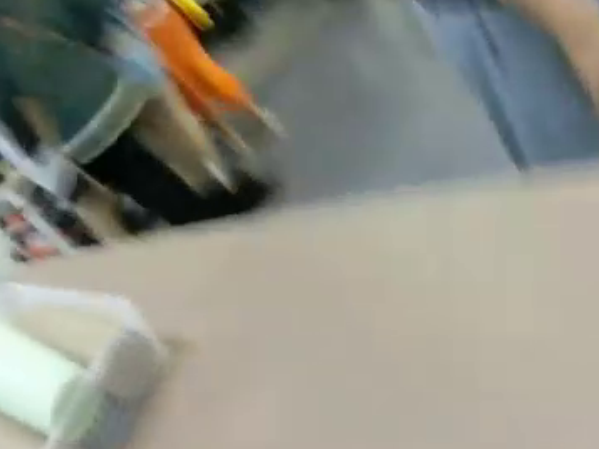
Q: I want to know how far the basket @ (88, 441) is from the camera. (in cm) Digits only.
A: 48.9
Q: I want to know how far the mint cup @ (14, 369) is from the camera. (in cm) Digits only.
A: 48.4
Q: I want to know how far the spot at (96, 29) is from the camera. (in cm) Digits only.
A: 209.8
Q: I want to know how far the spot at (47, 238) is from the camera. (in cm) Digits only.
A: 303.9
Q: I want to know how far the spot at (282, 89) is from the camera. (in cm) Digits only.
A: 366.7
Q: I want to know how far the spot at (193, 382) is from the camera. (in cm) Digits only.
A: 51.7
